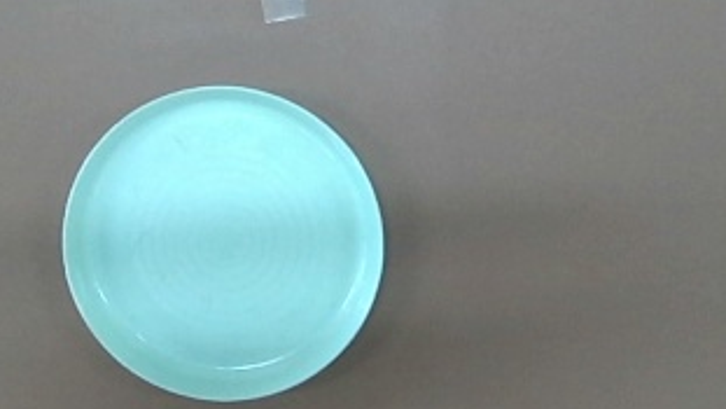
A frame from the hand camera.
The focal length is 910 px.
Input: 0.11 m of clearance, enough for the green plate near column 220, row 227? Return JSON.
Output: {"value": false}
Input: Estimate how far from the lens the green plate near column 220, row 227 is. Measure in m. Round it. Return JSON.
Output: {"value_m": 0.53}
